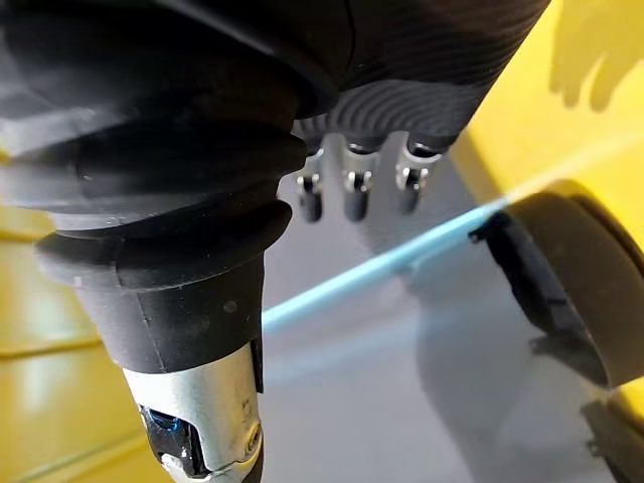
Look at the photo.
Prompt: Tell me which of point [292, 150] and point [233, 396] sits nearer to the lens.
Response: point [292, 150]

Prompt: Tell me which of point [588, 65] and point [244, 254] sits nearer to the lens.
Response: point [244, 254]

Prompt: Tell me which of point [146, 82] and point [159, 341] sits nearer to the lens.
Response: point [146, 82]

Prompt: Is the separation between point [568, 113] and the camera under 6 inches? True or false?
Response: false

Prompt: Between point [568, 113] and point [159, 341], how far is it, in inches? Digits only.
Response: 11.6

